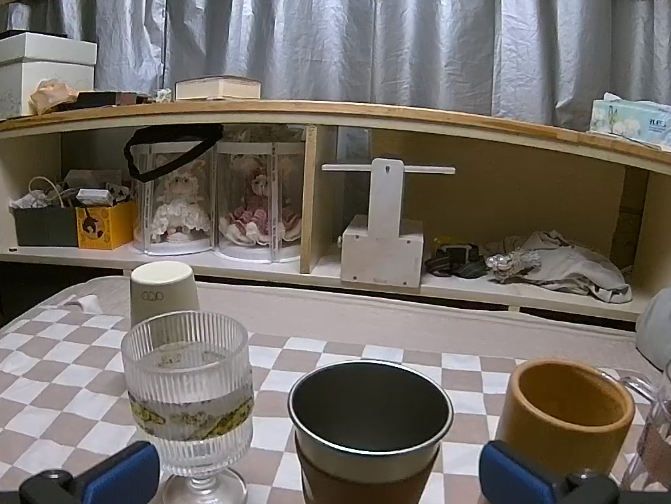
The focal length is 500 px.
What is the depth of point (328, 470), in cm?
23.3
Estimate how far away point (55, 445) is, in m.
0.351
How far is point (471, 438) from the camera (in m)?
0.386
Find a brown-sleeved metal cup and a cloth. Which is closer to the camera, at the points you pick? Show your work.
Brown-sleeved metal cup: pixel (370, 423), depth: about 28.7 cm
Cloth: pixel (566, 266), depth: about 81.9 cm
Compare the depths: 28.7 < 81.9
Closer to the camera: brown-sleeved metal cup
